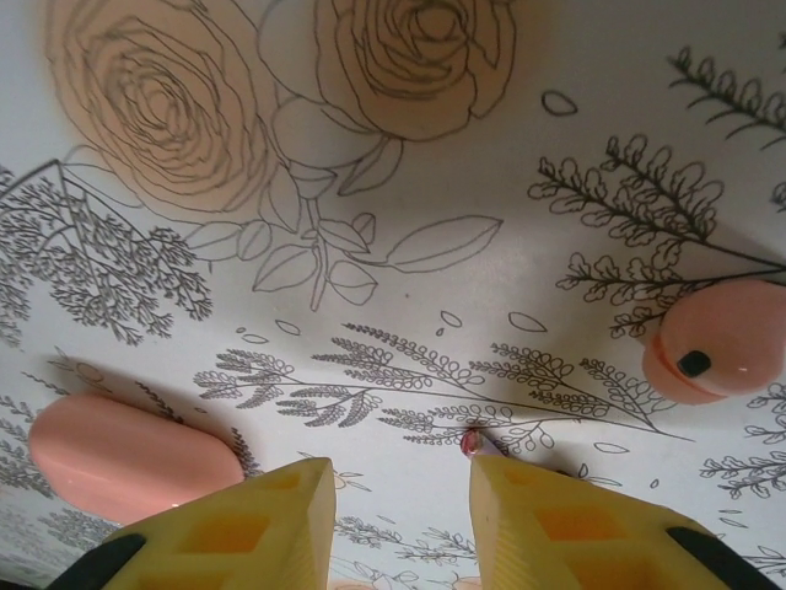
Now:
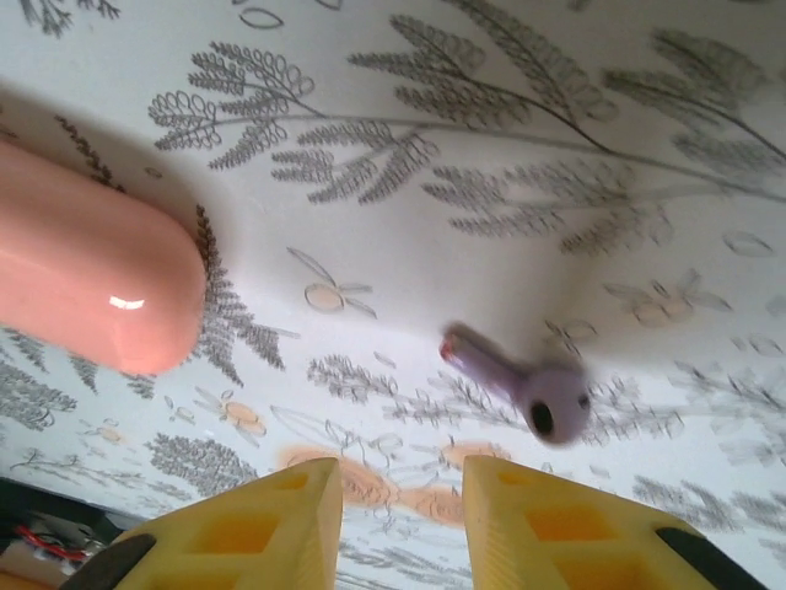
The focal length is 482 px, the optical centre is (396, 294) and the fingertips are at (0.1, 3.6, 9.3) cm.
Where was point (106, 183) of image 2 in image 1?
[169, 417]
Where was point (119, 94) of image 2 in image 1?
[174, 371]
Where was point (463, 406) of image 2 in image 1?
[456, 550]
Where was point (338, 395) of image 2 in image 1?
[358, 542]
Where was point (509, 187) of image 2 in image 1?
[434, 418]
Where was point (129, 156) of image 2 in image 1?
[184, 401]
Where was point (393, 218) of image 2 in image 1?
[364, 435]
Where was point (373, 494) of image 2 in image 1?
out of view
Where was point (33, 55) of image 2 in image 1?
[122, 354]
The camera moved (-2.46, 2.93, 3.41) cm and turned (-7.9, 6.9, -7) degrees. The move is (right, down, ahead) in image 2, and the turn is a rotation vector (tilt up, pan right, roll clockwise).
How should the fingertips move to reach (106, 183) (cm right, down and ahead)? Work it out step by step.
Same point in image 1: (169, 417)
Lens distortion: small
Without the rotation = (169, 417) rotated by (7.9, -6.9, 7) degrees = (89, 321)
Parallax in y = 321 - 183 = 138 px
Pixels from centre = 321 - 294 = 27 px
Depth = (focal length · move down - pixels from centre · move ahead) / parallax = (482 · 2.93 - 27 · 3.41) / 138 = (1412.26 - 92.07) / 138 = 1320.19 / 138 = 9.6 cm
Right of the camera = (x - centre x) · depth / focal length = (106 - 396) · 9.6 / 482 = -5.8 cm
Down from the camera = (y - centre y) · depth / focal length = (183 - 294) · 9.6 / 482 = -2.2 cm
Offset = (right, down, depth) - fingertips = (-5.8, -2.2, 9.6) - (0.1, 3.6, 9.3) = (-5.9, -5.8, 0.3) cm
If I closed now, would that point be between the fingertips? no
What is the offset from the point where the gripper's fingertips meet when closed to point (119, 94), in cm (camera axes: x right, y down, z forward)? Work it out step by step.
Same point in image 1: (174, 371)
Lens distortion: small
Without the rotation = (174, 371) rotated by (7.9, -6.9, 7) degrees = (97, 274)
Parallax in y = 274 - 94 = 180 px
Pixels from centre = 274 - 294 = -20 px
Depth = (focal length · move down - pixels from centre · move ahead) / parallax = (482 · 2.93 - (-20) · 3.41) / 180 = (1412.26 - (-68.2)) / 180 = 1480.46 / 180 = 8.2 cm
Right of the camera = (x - centre x) · depth / focal length = (119 - 396) · 8.2 / 482 = -4.7 cm
Down from the camera = (y - centre y) · depth / focal length = (94 - 294) · 8.2 / 482 = -3.4 cm
Offset = (right, down, depth) - fingertips = (-4.7, -3.4, 8.2) - (0.1, 3.6, 9.3) = (-4.8, -7.0, -1.1) cm
If I closed now, would that point be between the fingertips? no
